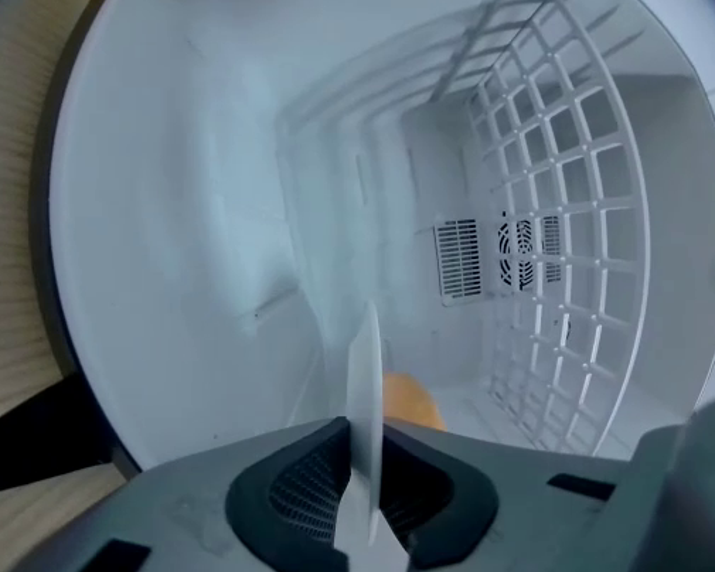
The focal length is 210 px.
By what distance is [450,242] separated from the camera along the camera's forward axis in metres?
0.232

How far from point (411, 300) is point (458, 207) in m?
0.117

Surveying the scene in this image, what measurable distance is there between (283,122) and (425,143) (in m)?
0.143

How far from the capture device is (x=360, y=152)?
207 millimetres

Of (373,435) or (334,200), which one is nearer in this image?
(373,435)

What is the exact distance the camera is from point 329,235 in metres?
0.221

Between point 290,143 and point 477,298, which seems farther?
point 477,298

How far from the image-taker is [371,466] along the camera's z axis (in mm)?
73

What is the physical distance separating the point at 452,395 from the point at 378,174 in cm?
27.5

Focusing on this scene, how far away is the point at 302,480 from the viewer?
0.058 metres

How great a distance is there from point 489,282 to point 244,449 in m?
0.277

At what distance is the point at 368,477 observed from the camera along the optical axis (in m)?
0.073

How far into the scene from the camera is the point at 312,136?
0.633 ft

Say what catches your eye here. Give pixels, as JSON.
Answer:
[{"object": "shelf", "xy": [565, 235]}]

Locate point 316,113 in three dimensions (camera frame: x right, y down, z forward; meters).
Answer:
(-0.038, -0.168, 0.180)

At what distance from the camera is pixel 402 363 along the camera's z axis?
251mm

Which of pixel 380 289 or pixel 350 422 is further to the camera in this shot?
pixel 380 289

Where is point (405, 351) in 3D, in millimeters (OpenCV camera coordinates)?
(59, 80, 249)
